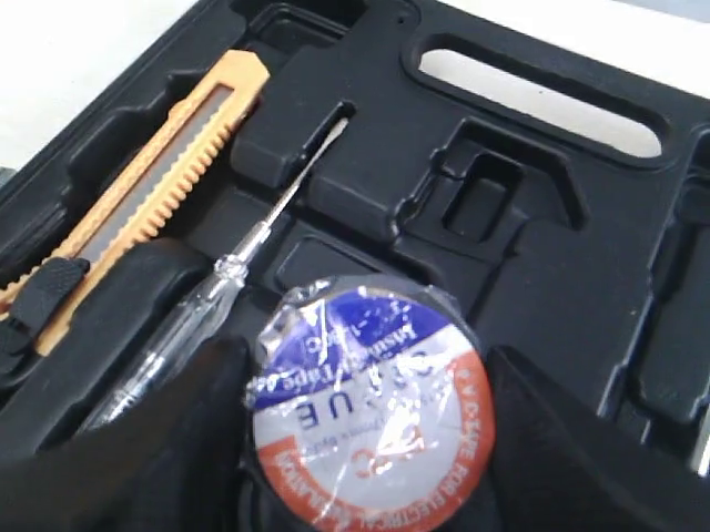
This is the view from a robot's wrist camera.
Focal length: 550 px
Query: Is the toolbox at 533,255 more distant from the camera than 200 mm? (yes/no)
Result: No.
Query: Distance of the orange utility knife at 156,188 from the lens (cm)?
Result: 18.7 cm.
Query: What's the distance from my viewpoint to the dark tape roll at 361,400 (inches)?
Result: 4.2 in.
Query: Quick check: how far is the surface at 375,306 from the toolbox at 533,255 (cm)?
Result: 7.9 cm.
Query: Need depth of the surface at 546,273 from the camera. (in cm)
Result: 16.7 cm.
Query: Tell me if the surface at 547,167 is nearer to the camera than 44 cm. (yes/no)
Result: Yes.
